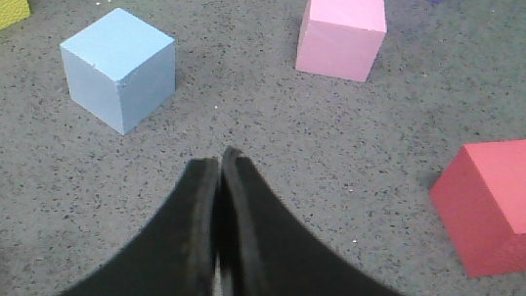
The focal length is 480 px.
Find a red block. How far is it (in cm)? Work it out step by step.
Position in the image: (482, 195)
Edges: (480, 143), (480, 275)
Size in the image = 275 - 143 = 132 px
Actual size ≈ 8.3 cm
Distance = focal length * actual size / size in the image = 480 * 8.3 / 132 = 30.2 cm
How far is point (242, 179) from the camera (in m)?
0.106
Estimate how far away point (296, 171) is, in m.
0.356
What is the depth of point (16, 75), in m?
0.404
